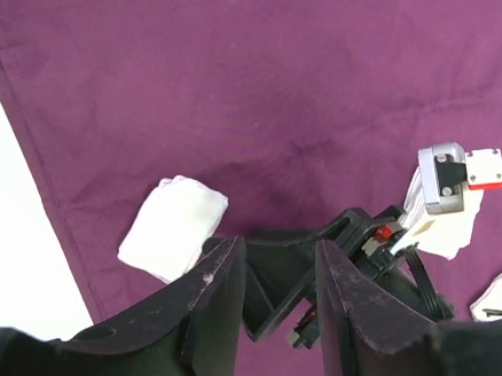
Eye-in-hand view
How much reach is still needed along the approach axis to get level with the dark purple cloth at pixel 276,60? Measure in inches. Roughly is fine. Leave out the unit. 8
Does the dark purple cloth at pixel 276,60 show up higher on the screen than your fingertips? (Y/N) Y.
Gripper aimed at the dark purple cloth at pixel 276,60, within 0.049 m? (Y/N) N.
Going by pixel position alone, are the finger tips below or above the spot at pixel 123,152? Below.
